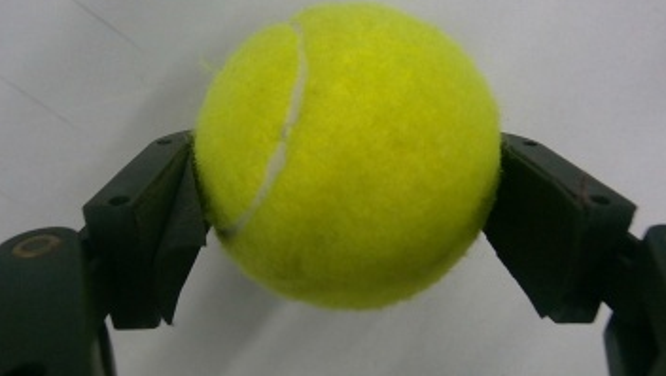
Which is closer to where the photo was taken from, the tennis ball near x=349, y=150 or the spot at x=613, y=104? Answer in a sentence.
The tennis ball near x=349, y=150 and the spot at x=613, y=104 differ in depth, and the closer of them is the tennis ball near x=349, y=150.
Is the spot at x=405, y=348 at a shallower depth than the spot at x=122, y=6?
no
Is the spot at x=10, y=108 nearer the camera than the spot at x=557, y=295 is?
no
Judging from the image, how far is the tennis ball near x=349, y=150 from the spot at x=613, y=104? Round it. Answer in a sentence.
From the tennis ball near x=349, y=150 to the spot at x=613, y=104 it is 5in.
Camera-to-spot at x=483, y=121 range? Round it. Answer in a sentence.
The spot at x=483, y=121 lies at roughly 3in from the camera.
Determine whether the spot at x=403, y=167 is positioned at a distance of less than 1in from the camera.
no
